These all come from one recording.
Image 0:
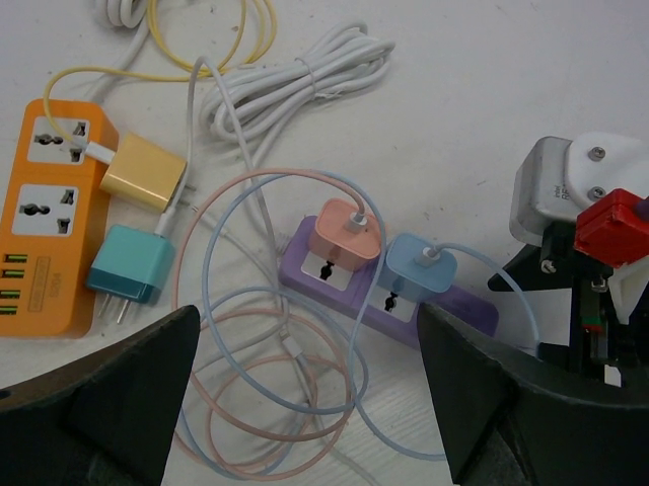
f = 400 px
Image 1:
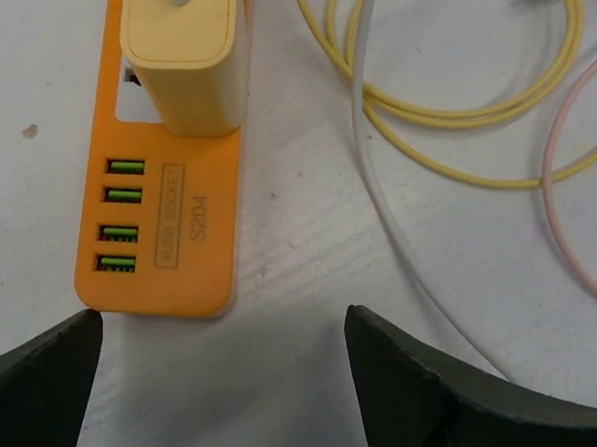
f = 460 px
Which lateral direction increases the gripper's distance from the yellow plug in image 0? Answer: right
